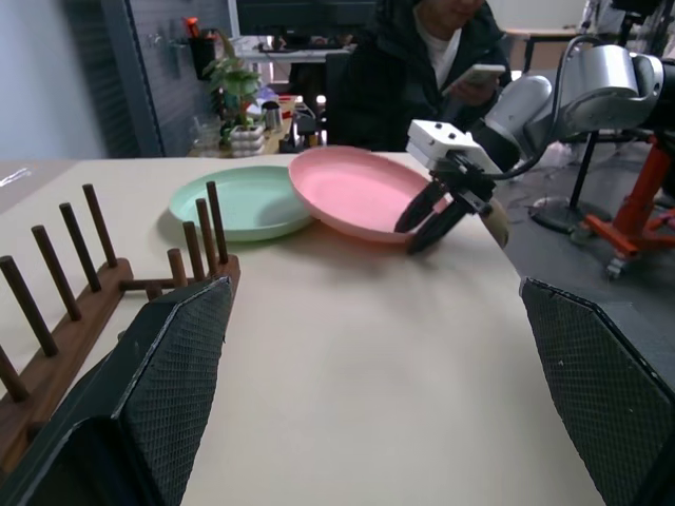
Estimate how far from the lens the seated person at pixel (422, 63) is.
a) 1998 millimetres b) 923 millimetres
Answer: b
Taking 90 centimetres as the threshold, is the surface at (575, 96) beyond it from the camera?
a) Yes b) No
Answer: b
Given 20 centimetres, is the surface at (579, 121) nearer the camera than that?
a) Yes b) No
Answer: b
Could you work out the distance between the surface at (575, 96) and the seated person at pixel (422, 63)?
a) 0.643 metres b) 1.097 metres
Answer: a
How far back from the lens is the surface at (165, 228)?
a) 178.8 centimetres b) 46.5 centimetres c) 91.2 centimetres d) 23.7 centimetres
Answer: b
